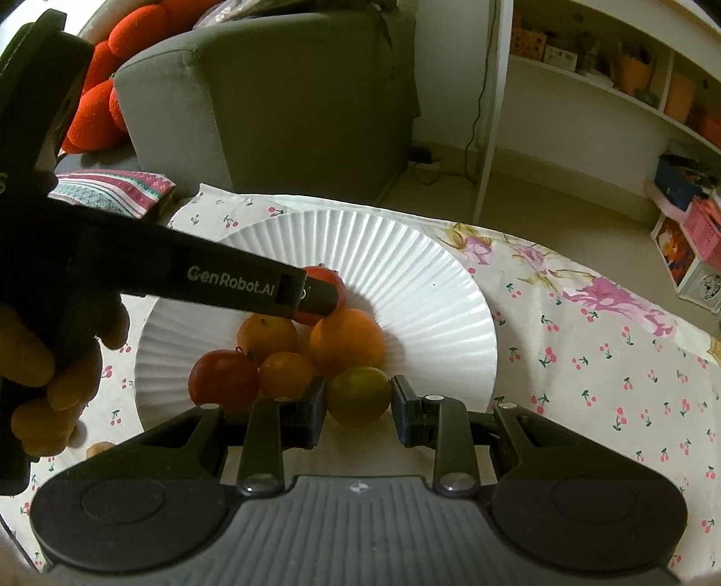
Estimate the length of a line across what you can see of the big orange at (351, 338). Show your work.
True size ≈ 4.2 cm
Edges: (307, 347), (383, 333)
Apparent size = sqrt((383 - 307)^2 + (347 - 333)^2) = 77 px
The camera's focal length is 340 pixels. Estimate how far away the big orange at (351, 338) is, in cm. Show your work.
Distance from the camera = focal length * true size / apparent size = 340 * 4.2 / 77 = 18.5 cm
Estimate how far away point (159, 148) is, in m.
0.32
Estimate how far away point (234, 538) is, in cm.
4.1
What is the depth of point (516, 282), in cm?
25.2
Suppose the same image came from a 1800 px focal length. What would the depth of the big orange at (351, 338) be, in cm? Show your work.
Distance from the camera = focal length * true size / apparent size = 1800 * 4.2 / 77 = 98.2 cm
